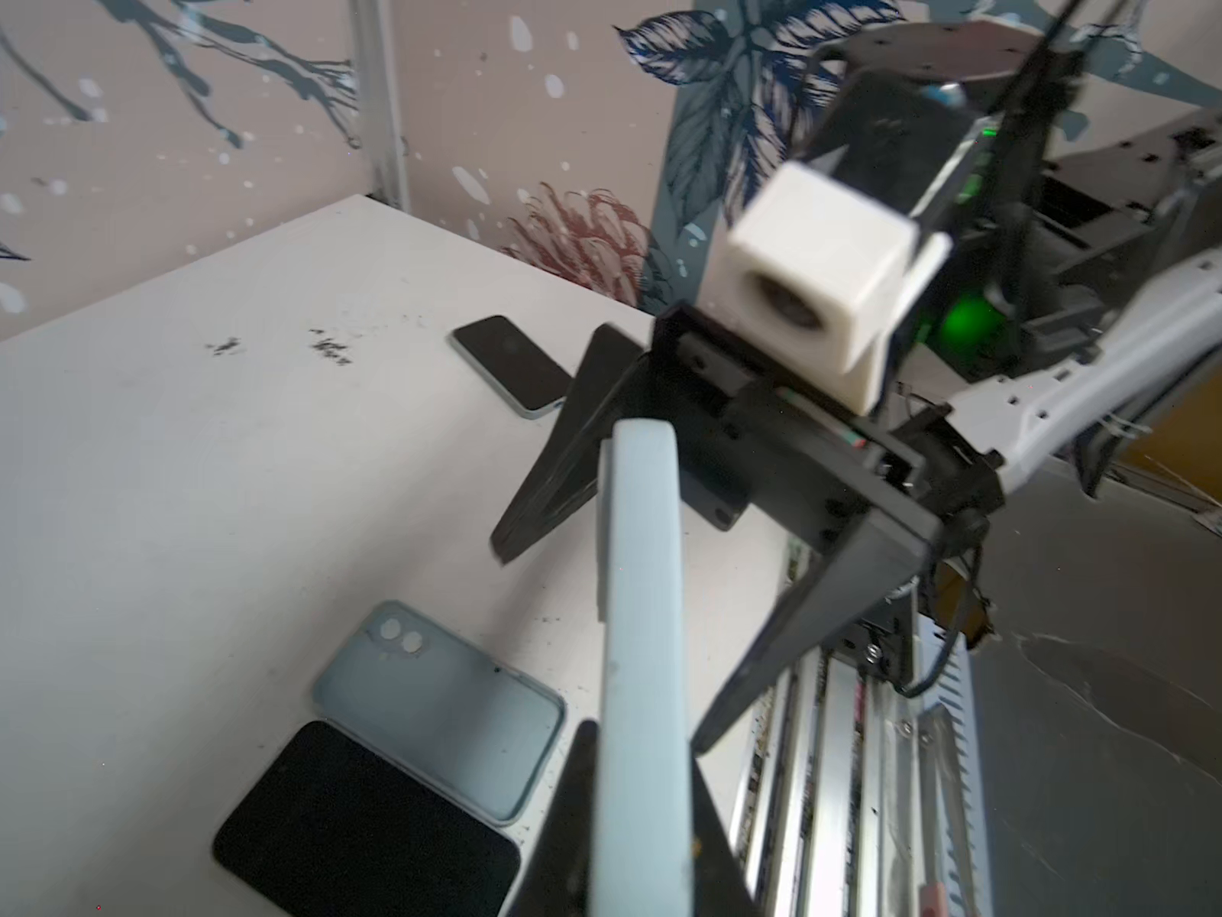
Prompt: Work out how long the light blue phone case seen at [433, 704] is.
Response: Approx. 0.150 m

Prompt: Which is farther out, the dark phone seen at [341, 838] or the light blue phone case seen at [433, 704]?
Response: The light blue phone case

